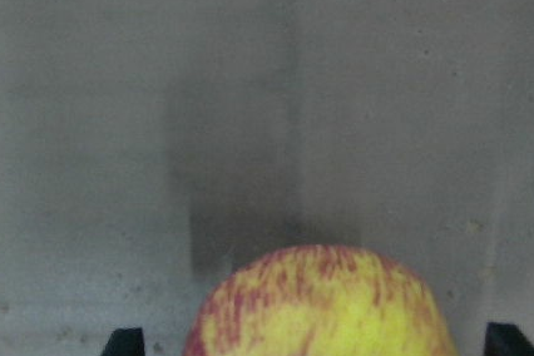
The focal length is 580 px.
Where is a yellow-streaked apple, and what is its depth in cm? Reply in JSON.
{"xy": [320, 339], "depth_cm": 10.5}
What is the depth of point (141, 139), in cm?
15.9
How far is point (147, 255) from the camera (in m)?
0.163
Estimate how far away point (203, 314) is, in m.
0.123
